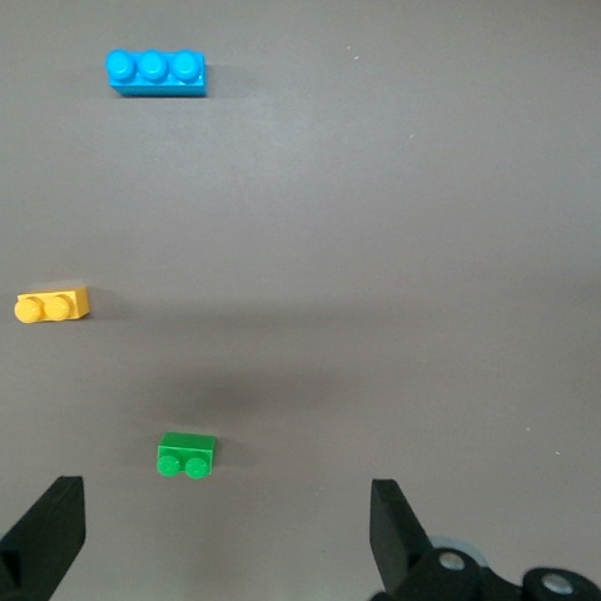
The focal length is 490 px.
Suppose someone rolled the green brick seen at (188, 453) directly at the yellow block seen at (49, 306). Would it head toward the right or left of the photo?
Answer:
left
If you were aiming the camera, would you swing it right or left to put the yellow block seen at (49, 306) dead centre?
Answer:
left
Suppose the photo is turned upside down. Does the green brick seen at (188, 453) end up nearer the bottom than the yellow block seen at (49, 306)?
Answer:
no
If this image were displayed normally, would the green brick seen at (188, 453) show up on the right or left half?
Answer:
left
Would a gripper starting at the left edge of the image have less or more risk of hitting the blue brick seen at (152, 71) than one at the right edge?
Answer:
more
